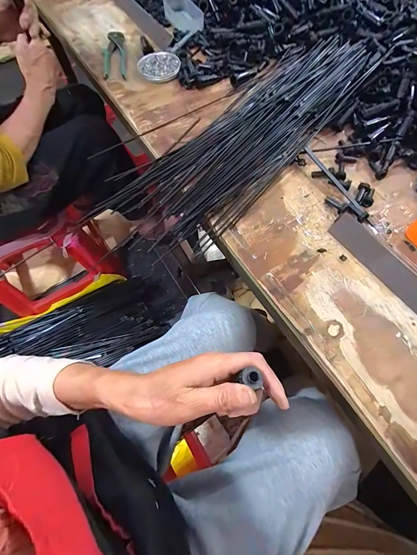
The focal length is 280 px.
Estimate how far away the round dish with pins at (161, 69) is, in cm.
61.5
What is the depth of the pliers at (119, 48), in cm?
63.2
